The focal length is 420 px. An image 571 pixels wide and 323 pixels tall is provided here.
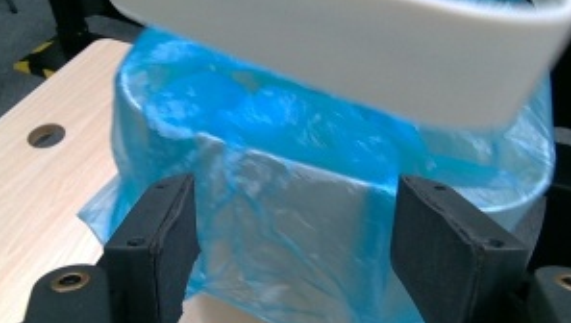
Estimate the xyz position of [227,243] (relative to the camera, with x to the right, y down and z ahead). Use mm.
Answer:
(-22, 31, 156)

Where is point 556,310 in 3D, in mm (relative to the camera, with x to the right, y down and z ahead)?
(40, 22, 62)

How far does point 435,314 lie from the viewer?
0.278 feet

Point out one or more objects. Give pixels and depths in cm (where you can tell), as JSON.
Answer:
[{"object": "bagged bin", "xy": [287, 206], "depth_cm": 14.3}, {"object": "ring", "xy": [335, 43]}]

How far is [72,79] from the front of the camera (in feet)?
2.123

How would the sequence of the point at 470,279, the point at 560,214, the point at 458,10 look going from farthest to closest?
the point at 560,214 → the point at 458,10 → the point at 470,279

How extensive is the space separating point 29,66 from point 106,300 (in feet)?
6.416

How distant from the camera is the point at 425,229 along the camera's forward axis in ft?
0.294

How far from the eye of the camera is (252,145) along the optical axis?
0.148 meters

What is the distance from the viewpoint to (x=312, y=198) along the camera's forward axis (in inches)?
5.53

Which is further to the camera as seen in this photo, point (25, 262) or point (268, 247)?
point (25, 262)

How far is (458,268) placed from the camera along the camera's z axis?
0.253ft

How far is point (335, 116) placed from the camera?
7.42 inches

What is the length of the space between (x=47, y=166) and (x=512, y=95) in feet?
1.786

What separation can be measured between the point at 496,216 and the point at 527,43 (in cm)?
5.2

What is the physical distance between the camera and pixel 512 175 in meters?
0.146

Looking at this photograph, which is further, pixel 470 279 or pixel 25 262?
pixel 25 262

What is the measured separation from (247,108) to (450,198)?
112 millimetres
